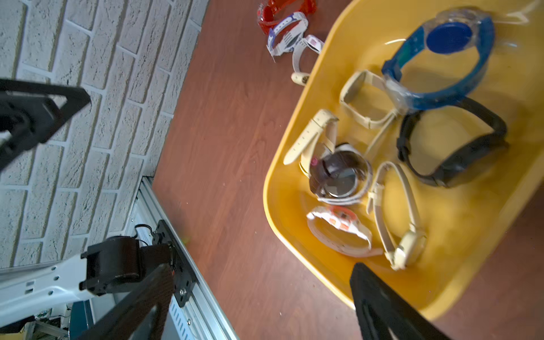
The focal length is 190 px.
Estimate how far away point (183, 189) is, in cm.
45.8
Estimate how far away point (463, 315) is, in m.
0.15
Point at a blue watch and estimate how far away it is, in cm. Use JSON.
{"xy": [461, 29], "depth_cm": 15.0}
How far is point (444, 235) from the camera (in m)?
0.16
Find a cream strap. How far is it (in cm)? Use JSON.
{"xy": [323, 121], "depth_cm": 18.0}
